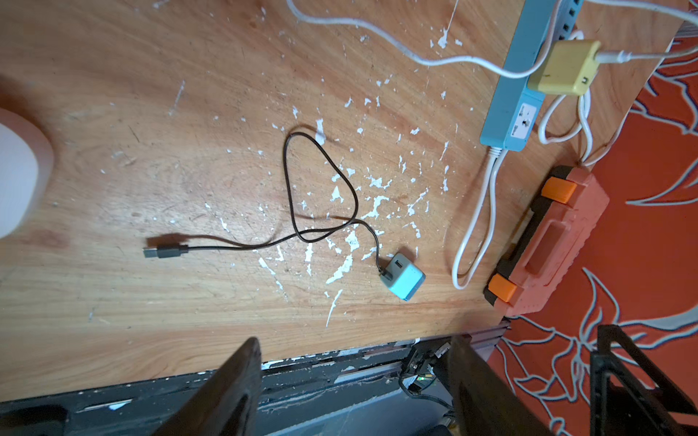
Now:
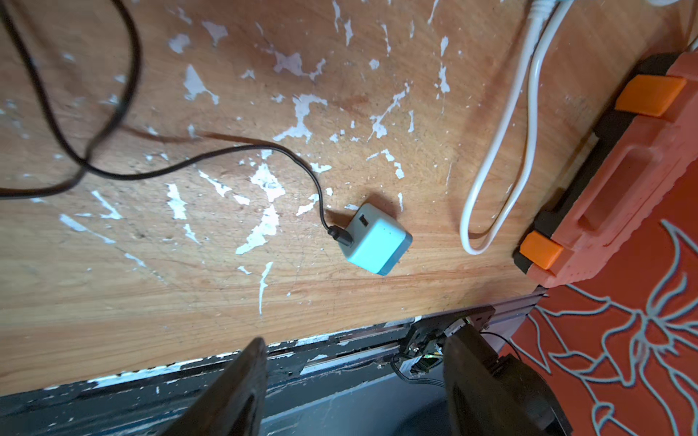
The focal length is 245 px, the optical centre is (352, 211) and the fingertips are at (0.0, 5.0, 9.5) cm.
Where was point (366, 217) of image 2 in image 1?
[400, 262]
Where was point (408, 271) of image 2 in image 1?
[415, 301]
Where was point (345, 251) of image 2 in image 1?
[387, 283]
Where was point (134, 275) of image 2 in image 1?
[275, 294]
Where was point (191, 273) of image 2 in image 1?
[301, 294]
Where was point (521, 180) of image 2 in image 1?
[488, 238]
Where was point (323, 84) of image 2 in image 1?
[388, 190]
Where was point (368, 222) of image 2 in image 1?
[401, 264]
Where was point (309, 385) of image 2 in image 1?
[339, 393]
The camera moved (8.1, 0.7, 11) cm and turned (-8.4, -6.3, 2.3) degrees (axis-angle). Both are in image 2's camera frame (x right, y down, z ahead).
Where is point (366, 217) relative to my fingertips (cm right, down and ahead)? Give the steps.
In image 1: (400, 262)
Lens distortion: small
Corrected for the turn = (400, 262) rotated by (8.4, 6.3, -2.3) degrees = (429, 224)
Disparity in x = 429 - 366 = 63 px
Pixels from centre = 429 - 352 = 77 px
Depth = (focal length × move right - pixels from centre × move ahead) / disparity = (245 × 8.1 - 77 × 11) / 63 = (1984.5 - 847) / 63 = 1137.5 / 63 = 18.1 cm
Right of the camera = (x - centre x) × depth / focal length = (366 - 352) × 18.1 / 245 = 1.0 cm
Down from the camera = (y - centre y) × depth / focal length = (217 - 211) × 18.1 / 245 = 0.4 cm
From the fingertips = (right, down, depth) - fingertips = (1.0, 0.4, 18.1) - (0.0, 5.0, 9.5) = (1.0, -4.6, 8.6) cm
Between the fingers? no
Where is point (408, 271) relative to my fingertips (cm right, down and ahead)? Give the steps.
In image 1: (415, 301)
Lens distortion: small
Corrected for the turn = (415, 301) rotated by (8.4, 6.3, -2.3) degrees = (444, 261)
Disparity in x = 444 - 408 = 36 px
Pixels from centre = 444 - 352 = 92 px
Depth = (focal length × move right - pixels from centre × move ahead) / disparity = (245 × 8.1 - 92 × 11) / 36 = (1984.5 - 1012) / 36 = 972.5 / 36 = 27.0 cm
Right of the camera ≈ 6.1 cm
Down from the camera ≈ 6.3 cm
From the fingertips = (right, down, depth) - fingertips = (6.1, 6.3, 27.0) - (0.0, 5.0, 9.5) = (6.1, 1.3, 17.5) cm
Between the fingers? no
